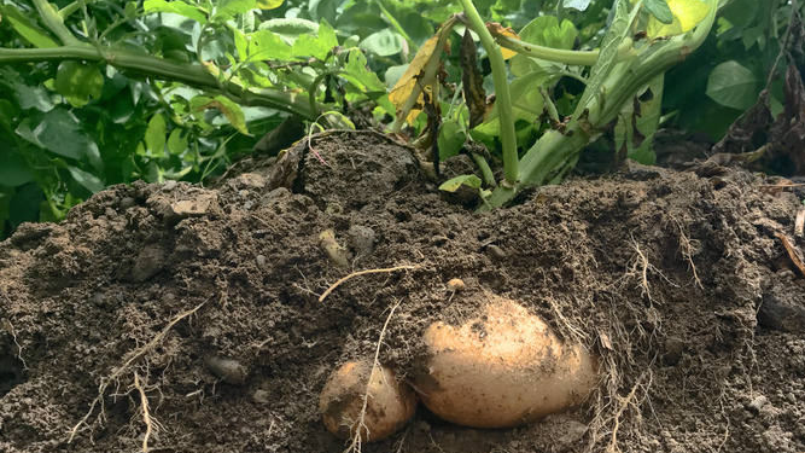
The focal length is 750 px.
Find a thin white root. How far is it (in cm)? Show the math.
Pixel: (127, 367)
Edge pixels: (68, 441), (204, 301)
Size in the image = √((204 - 68)² + (441 - 301)²) = 195 px
True size ≈ 11.1 cm
Distance = focal length · true size / size in the image = 750 · 11.1 / 195 = 42.7 cm
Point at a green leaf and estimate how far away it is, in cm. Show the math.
Pixel: (57, 134)
Edge pixels: (21, 122), (97, 146)
Size in the image = √((97 - 21)² + (146 - 122)²) = 80 px
True size ≈ 6.1 cm
Distance = focal length · true size / size in the image = 750 · 6.1 / 80 = 57.2 cm
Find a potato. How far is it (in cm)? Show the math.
Pixel: (502, 369)
Edge pixels: (418, 376), (596, 371)
Size in the image = √((596 - 418)² + (376 - 371)²) = 178 px
True size ≈ 10.0 cm
Distance = focal length · true size / size in the image = 750 · 10.0 / 178 = 42.1 cm
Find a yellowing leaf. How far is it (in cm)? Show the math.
Pixel: (420, 75)
Edge pixels: (398, 116), (450, 17)
Size in the image = √((450 - 398)² + (116 - 17)²) = 112 px
True size ≈ 7.4 cm
Distance = focal length · true size / size in the image = 750 · 7.4 / 112 = 49.6 cm
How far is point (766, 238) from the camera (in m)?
0.480
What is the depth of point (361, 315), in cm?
44.7
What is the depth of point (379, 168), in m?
0.516
